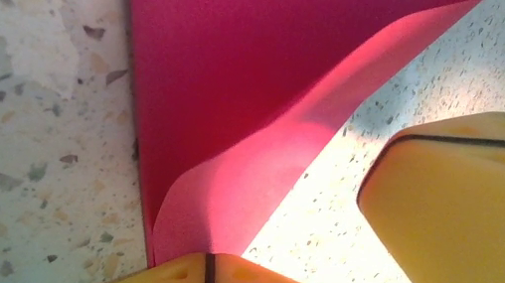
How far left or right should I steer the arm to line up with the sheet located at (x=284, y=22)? 1.4cm to the right
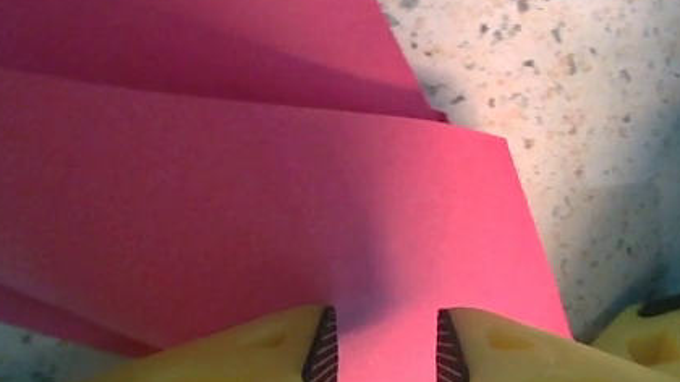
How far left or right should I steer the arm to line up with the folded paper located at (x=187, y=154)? 2.5cm to the left
